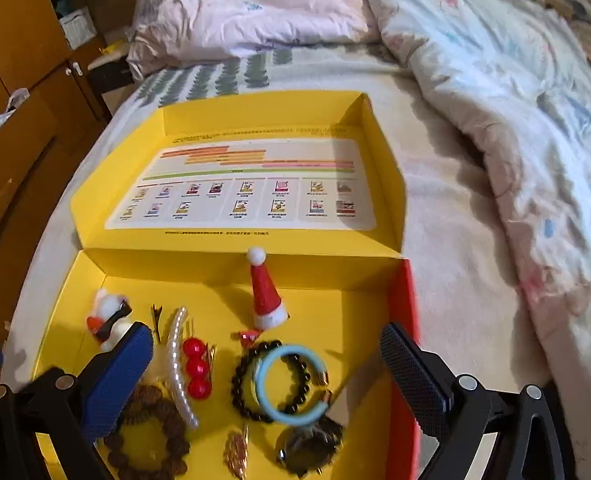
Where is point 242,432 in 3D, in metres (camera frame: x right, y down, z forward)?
(-0.037, 0.150, 0.176)

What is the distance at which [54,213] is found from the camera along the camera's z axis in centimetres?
34.8

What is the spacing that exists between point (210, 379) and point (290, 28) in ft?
2.363

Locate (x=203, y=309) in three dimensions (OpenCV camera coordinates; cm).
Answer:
(-8.7, 6.6, 24.8)

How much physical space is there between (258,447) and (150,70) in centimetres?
92.1

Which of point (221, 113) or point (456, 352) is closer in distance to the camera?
point (456, 352)

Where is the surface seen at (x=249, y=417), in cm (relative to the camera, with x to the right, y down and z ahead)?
(-3.3, 13.9, 18.3)

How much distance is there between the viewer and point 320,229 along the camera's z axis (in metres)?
0.235

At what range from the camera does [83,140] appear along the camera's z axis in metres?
1.080

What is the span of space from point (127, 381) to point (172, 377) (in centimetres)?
12.5

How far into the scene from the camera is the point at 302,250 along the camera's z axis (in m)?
0.221

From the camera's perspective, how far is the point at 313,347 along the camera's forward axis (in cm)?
22.1

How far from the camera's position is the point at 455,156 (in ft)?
1.124

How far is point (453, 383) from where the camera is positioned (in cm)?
6.8

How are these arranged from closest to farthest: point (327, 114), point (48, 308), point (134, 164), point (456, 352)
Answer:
1. point (456, 352)
2. point (48, 308)
3. point (134, 164)
4. point (327, 114)

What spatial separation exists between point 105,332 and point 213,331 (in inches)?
4.18

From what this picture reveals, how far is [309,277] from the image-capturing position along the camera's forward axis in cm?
24.1

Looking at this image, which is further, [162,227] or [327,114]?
[327,114]

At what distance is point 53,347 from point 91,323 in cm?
6.0

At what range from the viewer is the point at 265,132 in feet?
1.236

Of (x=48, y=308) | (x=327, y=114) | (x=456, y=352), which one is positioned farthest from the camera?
(x=327, y=114)

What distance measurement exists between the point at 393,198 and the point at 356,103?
0.217 meters

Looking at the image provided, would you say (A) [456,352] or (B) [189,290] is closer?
(A) [456,352]
